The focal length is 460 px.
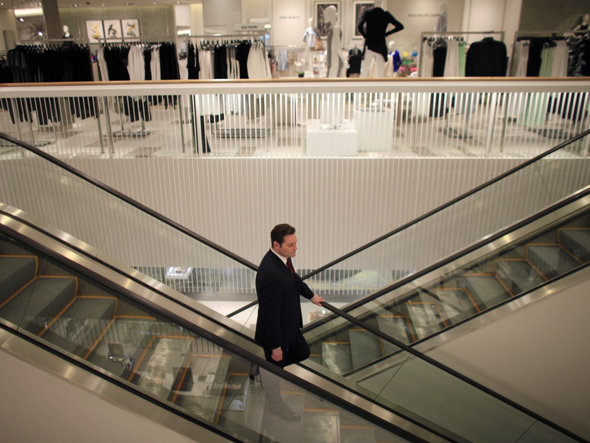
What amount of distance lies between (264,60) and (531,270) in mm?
4662

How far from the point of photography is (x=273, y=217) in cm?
545

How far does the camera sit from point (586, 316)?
3.65 meters

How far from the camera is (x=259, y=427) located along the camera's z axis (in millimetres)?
2500

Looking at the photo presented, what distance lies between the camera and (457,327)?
3821 mm

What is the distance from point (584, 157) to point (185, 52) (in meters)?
5.61

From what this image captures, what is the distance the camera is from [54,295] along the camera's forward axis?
228cm

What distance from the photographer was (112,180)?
5.39 metres

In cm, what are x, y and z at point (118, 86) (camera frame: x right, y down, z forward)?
(-203, -155, 522)

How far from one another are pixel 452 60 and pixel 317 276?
416cm

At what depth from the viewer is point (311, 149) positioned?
5.26m

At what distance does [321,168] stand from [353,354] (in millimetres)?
2320

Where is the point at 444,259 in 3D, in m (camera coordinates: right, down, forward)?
(1.18, 0.30, 3.59)

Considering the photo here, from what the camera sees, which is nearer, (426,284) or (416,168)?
(426,284)

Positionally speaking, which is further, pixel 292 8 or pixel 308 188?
pixel 292 8

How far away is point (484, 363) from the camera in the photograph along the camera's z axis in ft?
12.7

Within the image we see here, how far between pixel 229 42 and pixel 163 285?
14.9 ft

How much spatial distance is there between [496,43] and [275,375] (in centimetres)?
610

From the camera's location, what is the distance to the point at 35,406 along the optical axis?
239cm

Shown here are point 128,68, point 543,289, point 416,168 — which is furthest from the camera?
point 128,68

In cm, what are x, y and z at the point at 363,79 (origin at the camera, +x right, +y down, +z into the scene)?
(76, -157, 504)

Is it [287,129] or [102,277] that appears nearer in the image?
[102,277]

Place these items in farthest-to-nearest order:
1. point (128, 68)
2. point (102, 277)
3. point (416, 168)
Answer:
point (128, 68) > point (416, 168) > point (102, 277)
